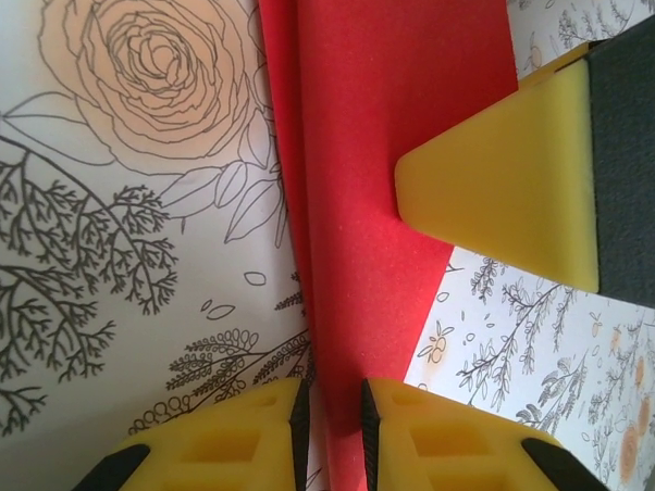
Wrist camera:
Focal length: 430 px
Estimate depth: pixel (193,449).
6.4 cm
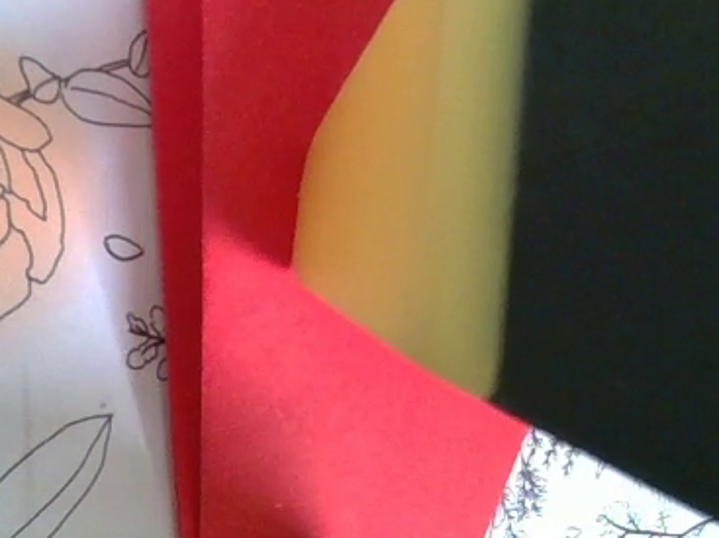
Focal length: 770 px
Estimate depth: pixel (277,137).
9.0 cm
